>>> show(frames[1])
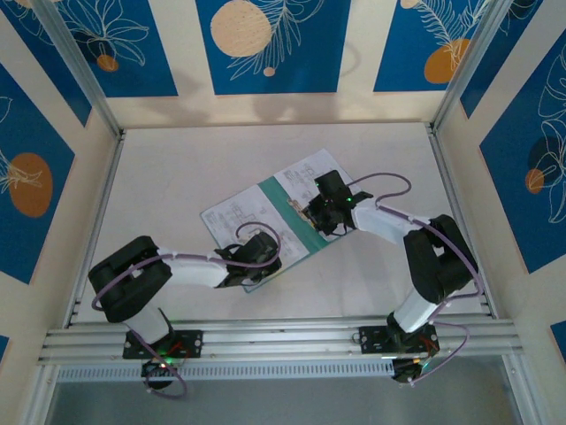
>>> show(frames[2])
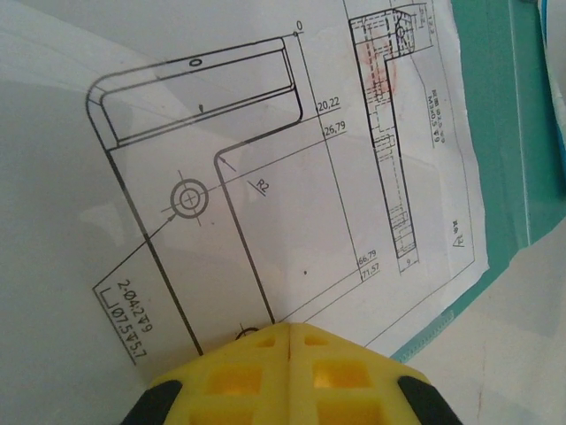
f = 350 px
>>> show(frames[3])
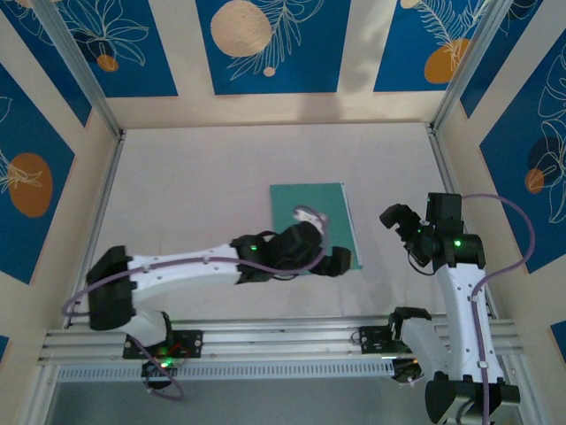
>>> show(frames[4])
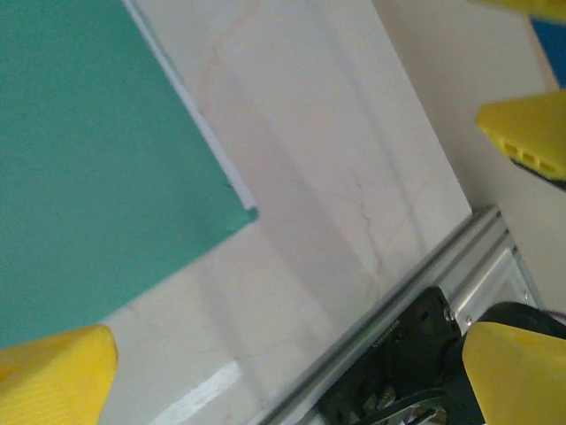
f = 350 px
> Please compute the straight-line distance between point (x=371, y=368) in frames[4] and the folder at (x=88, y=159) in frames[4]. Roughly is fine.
around 29cm
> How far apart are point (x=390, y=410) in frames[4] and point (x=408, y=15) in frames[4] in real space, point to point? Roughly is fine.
around 51cm
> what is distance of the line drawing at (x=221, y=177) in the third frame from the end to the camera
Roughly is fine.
around 8cm
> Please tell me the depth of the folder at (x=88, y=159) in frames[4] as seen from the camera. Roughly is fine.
around 24cm
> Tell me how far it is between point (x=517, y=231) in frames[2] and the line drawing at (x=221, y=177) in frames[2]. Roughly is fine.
around 15cm
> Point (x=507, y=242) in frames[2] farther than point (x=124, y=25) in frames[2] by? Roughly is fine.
around 9cm
